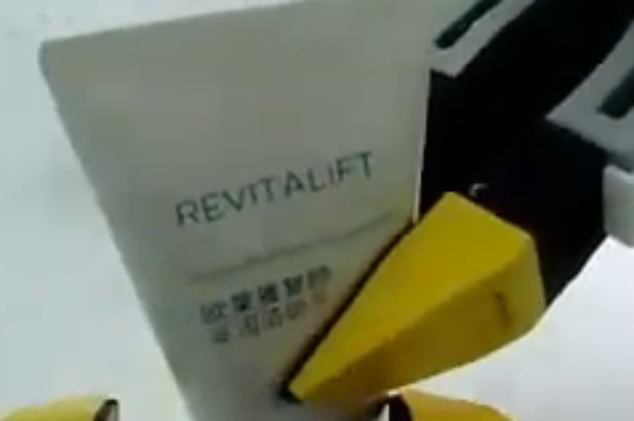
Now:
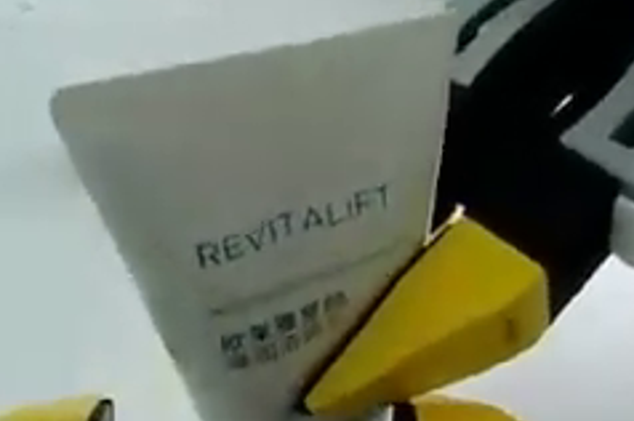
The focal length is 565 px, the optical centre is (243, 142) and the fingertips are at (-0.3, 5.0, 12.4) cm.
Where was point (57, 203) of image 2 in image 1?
[71, 210]
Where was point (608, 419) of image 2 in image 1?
out of view
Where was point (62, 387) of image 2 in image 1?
[69, 391]
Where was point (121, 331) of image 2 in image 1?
[131, 340]
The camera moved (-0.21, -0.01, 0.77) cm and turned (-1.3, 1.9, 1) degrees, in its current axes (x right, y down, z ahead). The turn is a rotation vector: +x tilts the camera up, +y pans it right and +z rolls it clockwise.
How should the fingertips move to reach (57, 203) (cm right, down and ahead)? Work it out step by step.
Same point in image 1: (71, 210)
Lens distortion: small
Without the rotation = (71, 210) rotated by (1.3, -1.9, -1) degrees = (52, 201)
Parallax in x = 52 - 57 = -5 px, too small to triangulate
Estimated depth ≈ 29.5 cm
Right of the camera ≈ -10.2 cm
Down from the camera ≈ 3.3 cm
From the fingertips = (right, down, depth) - fingertips = (-10.2, 3.3, 29.5) - (-0.3, 5.0, 12.4) = (-9.9, -1.7, 17.1) cm
Between the fingers? no
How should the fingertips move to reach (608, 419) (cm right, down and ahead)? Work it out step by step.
Same point in image 1: out of view, so can't triangulate
Estimated depth ≈ 23.5 cm
Right of the camera ≈ 20.1 cm
Down from the camera ≈ 15.2 cm
From the fingertips = (right, down, depth) - fingertips = (20.1, 15.2, 23.5) - (-0.3, 5.0, 12.4) = (20.4, 10.2, 11.1) cm
Between the fingers? no
